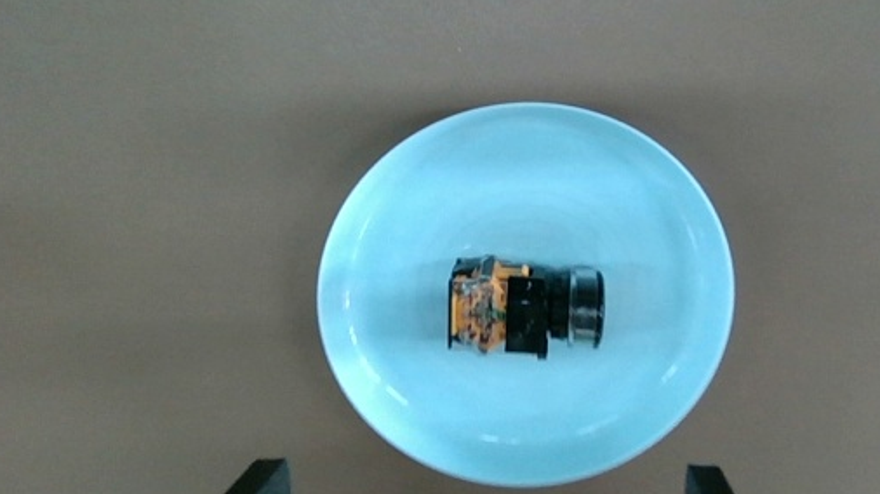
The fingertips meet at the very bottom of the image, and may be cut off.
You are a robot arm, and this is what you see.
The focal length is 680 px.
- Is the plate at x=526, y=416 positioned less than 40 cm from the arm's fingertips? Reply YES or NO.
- YES.
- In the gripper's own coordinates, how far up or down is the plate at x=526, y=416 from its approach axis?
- 4.8 cm down.
